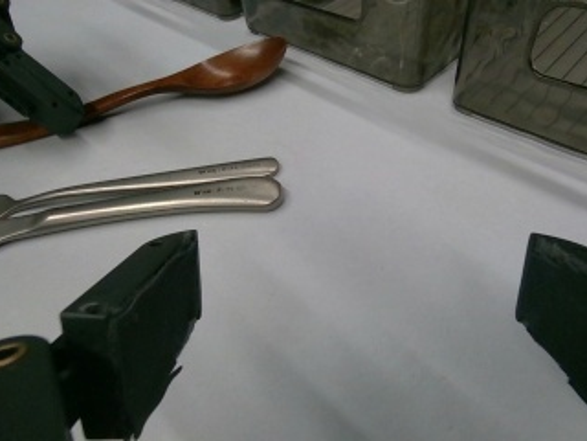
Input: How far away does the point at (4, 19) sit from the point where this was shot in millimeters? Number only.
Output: 213
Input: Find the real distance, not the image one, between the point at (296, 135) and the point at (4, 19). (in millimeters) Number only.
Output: 161
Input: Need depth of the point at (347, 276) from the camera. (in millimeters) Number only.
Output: 151
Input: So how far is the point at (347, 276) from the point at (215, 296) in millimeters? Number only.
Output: 51
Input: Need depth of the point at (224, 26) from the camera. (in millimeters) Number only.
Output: 307
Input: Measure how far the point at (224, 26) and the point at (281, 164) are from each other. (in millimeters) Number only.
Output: 170
